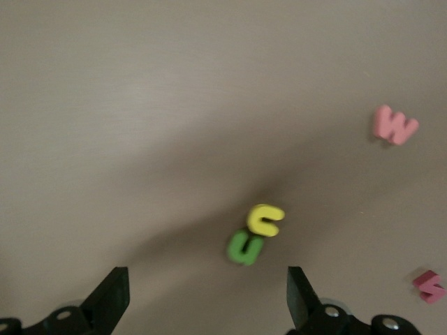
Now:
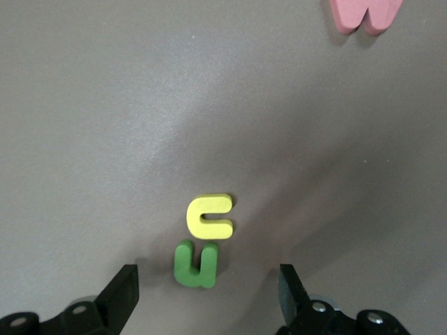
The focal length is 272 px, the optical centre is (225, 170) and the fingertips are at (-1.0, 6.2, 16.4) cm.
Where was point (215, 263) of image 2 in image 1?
[259, 250]
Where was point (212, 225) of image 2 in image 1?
[265, 225]
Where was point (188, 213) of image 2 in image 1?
[252, 214]
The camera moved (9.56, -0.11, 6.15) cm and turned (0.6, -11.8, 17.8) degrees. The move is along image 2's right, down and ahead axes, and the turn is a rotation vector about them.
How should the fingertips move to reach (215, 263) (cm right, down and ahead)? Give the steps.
In image 1: (259, 250)
Lens distortion: small
Corrected for the turn = (259, 250) rotated by (-0.6, 11.8, -17.8) degrees = (343, 234)
Disparity in x = 343 − 215 = 128 px
Pixels from centre = 343 − 225 = 118 px
Depth = (focal length × move right − pixels from centre × move ahead) ÷ disparity = (272 × 9.56 − 118 × 6.15) ÷ 128 = (2600.32 − 725.7) ÷ 128 = 1874.62 ÷ 128 = 14.6 cm
Right of the camera = (x − centre x) × depth ÷ focal length = (215 − 225) × 14.6 ÷ 272 = -0.5 cm
Down from the camera = (y − centre y) × depth ÷ focal length = (263 − 170) × 14.6 ÷ 272 = 5.0 cm
From the fingertips = (right, down, depth) − fingertips = (-0.5, 5.0, 14.6) − (-1.0, 6.2, 16.4) = (0.5, -1.2, -1.8) cm
If I closed now, would that point be between the fingertips? maybe
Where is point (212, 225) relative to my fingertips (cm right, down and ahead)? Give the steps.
In image 1: (265, 225)
Lens distortion: small
Corrected for the turn = (265, 225) rotated by (-0.6, 11.8, -17.8) degrees = (341, 207)
Disparity in x = 341 − 212 = 129 px
Pixels from centre = 341 − 225 = 116 px
Depth = (focal length × move right − pixels from centre × move ahead) ÷ disparity = (272 × 9.56 − 116 × 6.15) ÷ 129 = (2600.32 − 713.4) ÷ 129 = 1886.92 ÷ 129 = 14.6 cm
Right of the camera = (x − centre x) × depth ÷ focal length = (212 − 225) × 14.6 ÷ 272 = -0.7 cm
Down from the camera = (y − centre y) × depth ÷ focal length = (225 − 170) × 14.6 ÷ 272 = 3.0 cm
From the fingertips = (right, down, depth) − fingertips = (-0.7, 3.0, 14.6) − (-1.0, 6.2, 16.4) = (0.3, -3.2, -1.8) cm
If I closed now, would that point be between the fingertips? no
